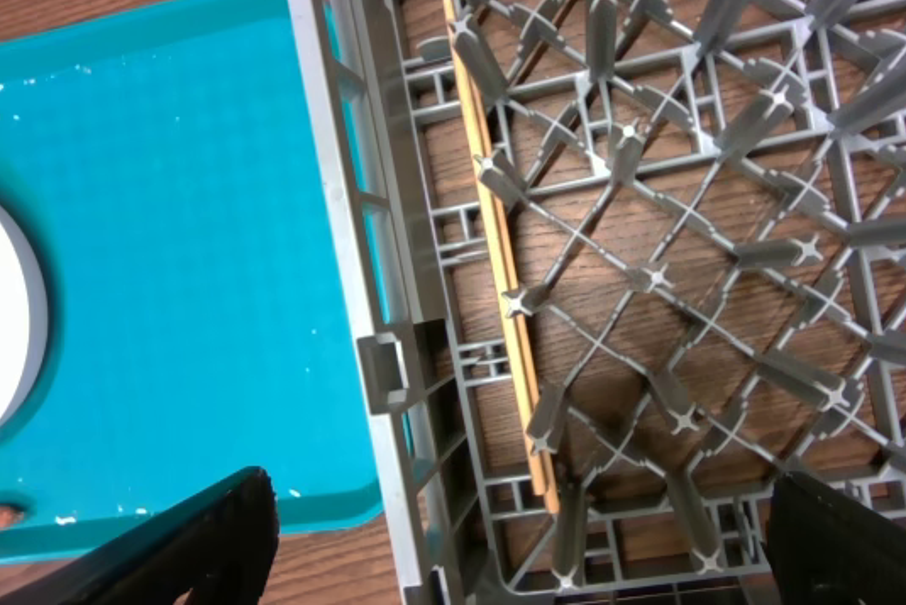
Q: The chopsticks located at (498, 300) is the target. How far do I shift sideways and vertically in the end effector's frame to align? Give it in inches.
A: To line the gripper up with the chopsticks located at (498, 300) in its own frame, it should move 0.5 inches left and 1.8 inches down.
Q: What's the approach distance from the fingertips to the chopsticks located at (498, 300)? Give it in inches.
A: Only counting the approach direction, the chopsticks located at (498, 300) are forward of the fingertip plane by 7.2 inches.
